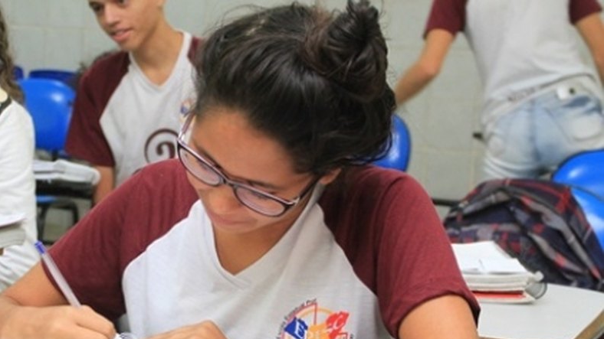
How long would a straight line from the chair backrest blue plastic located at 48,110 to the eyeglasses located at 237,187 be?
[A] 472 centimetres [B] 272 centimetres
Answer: [B]
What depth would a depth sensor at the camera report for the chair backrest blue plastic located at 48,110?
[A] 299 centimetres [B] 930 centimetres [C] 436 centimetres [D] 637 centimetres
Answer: [C]
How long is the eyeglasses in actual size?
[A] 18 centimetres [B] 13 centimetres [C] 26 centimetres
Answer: [B]
